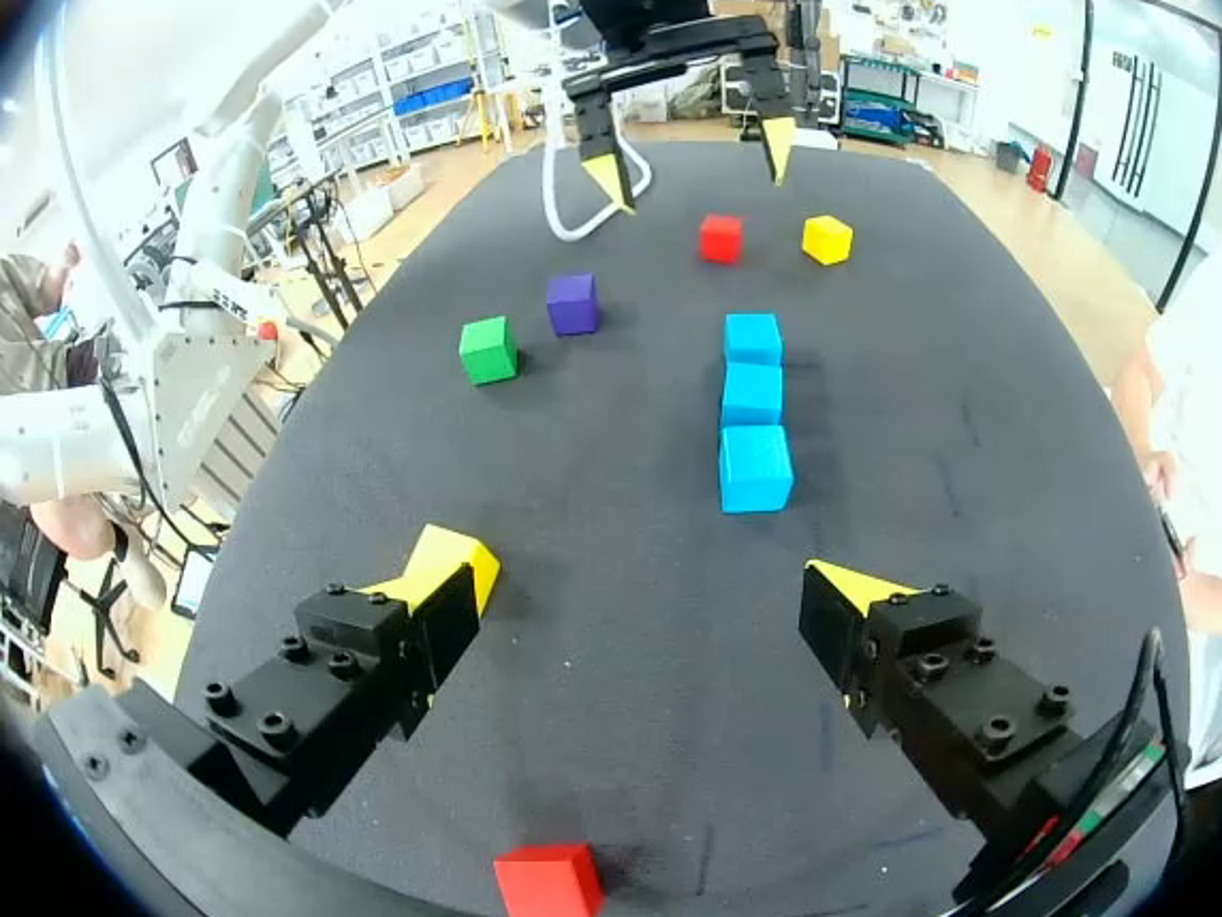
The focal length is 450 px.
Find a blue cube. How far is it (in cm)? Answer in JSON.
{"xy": [757, 467], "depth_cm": 19.5}
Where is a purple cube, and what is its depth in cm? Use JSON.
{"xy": [571, 296], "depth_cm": 28.9}
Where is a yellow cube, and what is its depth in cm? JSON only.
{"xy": [827, 238], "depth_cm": 33.6}
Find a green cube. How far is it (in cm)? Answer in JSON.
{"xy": [486, 340], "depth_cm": 26.5}
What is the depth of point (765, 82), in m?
0.204
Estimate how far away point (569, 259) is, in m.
0.379
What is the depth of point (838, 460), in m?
0.227
